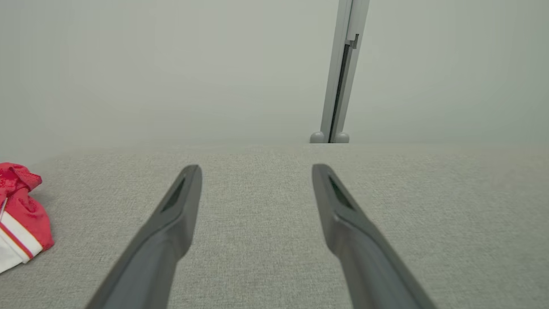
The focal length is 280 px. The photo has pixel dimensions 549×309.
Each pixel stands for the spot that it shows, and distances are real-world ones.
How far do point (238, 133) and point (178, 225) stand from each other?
709 mm

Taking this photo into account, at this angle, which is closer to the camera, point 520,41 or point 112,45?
point 112,45

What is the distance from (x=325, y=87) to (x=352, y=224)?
0.698 meters

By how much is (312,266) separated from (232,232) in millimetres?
81

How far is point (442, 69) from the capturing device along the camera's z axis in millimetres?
734

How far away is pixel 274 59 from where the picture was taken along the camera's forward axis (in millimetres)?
685

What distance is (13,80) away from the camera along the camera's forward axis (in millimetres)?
640

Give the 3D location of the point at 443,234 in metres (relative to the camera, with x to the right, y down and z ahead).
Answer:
(0.167, 0.079, 0.281)

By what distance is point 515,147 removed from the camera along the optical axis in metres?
0.501

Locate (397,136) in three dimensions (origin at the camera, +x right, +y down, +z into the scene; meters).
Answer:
(0.358, -0.054, 0.825)

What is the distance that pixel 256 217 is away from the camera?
290mm

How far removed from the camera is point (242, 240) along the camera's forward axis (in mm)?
261

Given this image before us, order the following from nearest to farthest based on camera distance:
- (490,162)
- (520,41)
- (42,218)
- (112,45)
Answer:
(42,218), (490,162), (112,45), (520,41)

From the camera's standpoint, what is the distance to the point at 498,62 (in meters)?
0.735

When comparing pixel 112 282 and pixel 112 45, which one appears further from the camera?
pixel 112 45

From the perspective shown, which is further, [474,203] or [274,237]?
[474,203]

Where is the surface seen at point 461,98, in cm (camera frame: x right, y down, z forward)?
(51.7, -15.5, 78.0)

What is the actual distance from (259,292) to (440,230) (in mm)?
194

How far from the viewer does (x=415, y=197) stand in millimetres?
333

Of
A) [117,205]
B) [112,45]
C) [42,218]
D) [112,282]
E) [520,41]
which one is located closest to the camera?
[112,282]

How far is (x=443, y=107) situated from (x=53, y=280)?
2.951 ft

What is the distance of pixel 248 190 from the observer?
1.090ft

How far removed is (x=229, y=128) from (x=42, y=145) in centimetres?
52.6
